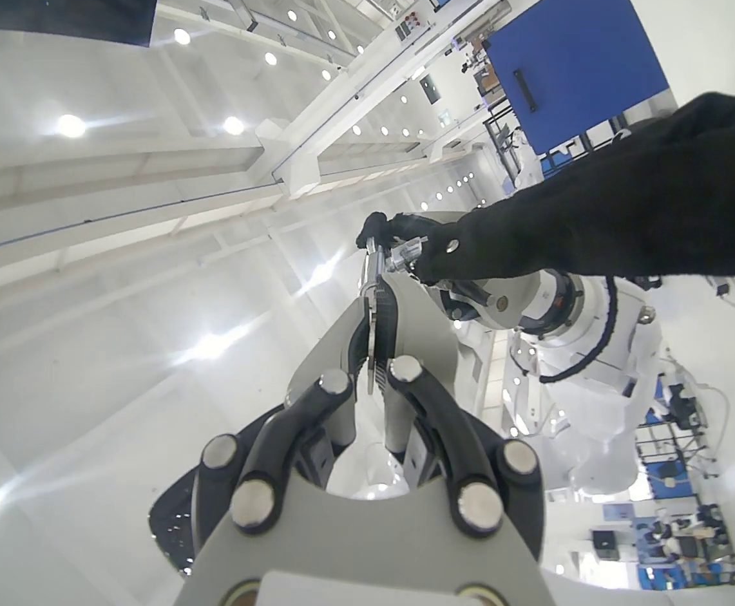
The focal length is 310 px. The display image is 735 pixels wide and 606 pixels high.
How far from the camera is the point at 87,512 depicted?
64.90 inches

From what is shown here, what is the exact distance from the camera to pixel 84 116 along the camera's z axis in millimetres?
2134

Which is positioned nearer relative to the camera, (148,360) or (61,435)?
(61,435)

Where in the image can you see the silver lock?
(403, 254)

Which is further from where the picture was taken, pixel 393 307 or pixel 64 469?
pixel 64 469

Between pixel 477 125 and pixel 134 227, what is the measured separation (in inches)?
217.98

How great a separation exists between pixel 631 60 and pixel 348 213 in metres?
3.805

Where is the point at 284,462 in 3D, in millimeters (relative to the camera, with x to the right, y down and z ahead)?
(-18, 36, 68)

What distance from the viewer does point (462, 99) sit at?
502.3cm

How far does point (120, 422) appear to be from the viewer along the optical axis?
191.5 cm

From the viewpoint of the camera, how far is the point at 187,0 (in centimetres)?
279.2

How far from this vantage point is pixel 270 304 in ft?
10.418

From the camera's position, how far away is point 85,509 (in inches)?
64.92

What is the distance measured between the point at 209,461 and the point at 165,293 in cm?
288.0

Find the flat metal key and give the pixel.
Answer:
[371, 339]

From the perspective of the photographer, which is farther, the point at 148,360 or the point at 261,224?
the point at 261,224

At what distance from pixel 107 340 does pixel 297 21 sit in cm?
484.0

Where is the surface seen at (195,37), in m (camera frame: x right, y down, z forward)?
(-1.774, -2.760, 2.937)

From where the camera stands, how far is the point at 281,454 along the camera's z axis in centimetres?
6.9
